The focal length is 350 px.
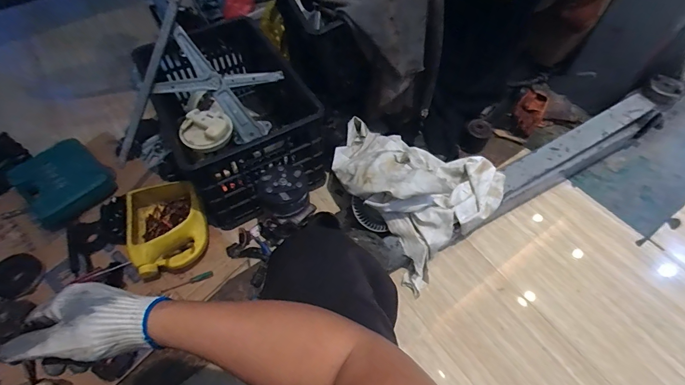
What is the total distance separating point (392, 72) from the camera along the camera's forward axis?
859 millimetres

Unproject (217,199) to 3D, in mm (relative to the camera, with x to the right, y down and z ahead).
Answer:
(-301, 17, 844)

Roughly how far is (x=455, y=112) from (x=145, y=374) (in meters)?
1.048

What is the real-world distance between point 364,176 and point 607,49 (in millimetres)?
864

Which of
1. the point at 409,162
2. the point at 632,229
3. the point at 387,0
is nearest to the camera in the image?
the point at 387,0

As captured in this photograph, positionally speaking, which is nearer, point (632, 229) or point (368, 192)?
point (368, 192)

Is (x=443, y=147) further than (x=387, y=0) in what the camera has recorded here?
Yes

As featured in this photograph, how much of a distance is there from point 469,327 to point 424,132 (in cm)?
59.2

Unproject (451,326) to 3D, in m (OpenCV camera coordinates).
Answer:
(0.256, 0.315, 0.822)

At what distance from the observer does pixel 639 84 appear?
3.386ft

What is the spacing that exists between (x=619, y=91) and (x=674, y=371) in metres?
0.774

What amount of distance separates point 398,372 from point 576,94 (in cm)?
124.8

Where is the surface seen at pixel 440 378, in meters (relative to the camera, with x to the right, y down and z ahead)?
(0.213, 0.407, 0.763)

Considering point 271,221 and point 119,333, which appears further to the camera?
point 271,221

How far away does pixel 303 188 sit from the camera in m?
0.794

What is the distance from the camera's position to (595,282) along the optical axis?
2.950 feet

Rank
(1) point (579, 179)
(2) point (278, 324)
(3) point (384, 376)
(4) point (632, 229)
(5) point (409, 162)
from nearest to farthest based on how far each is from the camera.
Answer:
1. (3) point (384, 376)
2. (2) point (278, 324)
3. (5) point (409, 162)
4. (4) point (632, 229)
5. (1) point (579, 179)

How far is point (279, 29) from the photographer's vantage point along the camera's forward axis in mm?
1312

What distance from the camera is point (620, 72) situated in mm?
1050

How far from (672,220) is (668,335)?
0.345 metres

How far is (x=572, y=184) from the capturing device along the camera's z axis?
3.373 ft

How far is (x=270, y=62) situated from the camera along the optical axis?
105.0cm

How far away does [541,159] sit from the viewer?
36.69 inches
